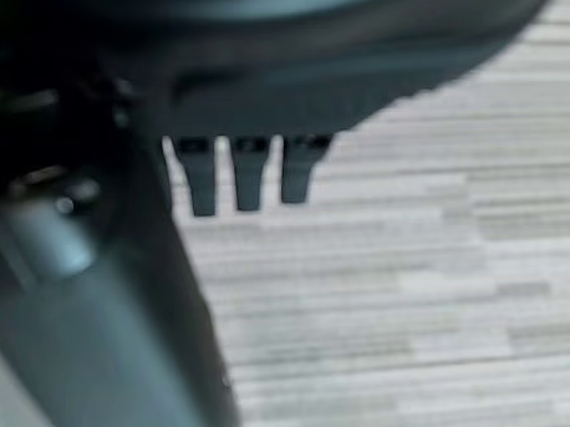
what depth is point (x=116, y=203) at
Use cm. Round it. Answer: 5 cm
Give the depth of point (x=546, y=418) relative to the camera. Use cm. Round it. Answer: 71 cm
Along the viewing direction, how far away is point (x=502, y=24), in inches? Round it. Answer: 3 in
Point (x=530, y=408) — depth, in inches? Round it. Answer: 28 in
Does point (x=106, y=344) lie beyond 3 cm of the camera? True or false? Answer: True
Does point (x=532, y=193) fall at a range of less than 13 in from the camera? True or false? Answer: False
